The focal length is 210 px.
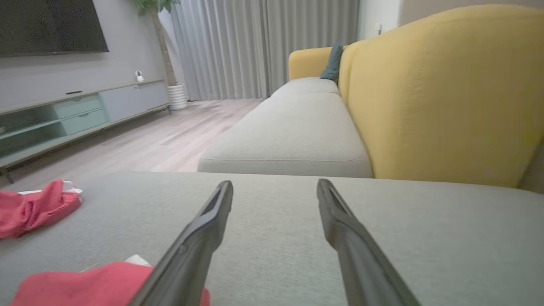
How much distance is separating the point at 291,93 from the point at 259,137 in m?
0.98

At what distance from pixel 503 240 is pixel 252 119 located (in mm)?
861

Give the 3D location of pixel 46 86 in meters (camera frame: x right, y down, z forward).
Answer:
(-2.181, -0.813, 1.898)

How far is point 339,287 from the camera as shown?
0.718 feet

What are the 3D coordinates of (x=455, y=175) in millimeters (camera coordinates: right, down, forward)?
(429, 12, 476)

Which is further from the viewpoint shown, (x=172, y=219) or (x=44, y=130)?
(x=44, y=130)

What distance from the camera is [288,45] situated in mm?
3368

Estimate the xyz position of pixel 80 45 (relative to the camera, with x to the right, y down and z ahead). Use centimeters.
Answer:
(-201.8, -132.1, 209.7)

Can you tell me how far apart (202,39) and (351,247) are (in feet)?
14.41

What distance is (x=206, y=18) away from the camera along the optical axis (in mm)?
3422

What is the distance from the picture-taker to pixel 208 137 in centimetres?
199.5

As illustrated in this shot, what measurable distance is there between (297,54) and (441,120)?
258.7 centimetres

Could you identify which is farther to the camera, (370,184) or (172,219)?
(370,184)

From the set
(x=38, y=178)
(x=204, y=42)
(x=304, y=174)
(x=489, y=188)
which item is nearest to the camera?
(x=489, y=188)

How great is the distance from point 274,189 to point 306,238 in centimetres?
14.1

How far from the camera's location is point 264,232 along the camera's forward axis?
0.30 m

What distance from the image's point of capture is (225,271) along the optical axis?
0.25m

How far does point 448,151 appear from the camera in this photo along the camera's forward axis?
0.46 metres

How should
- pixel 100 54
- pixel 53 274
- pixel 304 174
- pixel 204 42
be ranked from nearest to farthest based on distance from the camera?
pixel 53 274 → pixel 304 174 → pixel 100 54 → pixel 204 42

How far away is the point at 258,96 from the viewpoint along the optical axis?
3830 millimetres

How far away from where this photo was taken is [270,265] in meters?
0.25

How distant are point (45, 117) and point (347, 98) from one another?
256.1cm
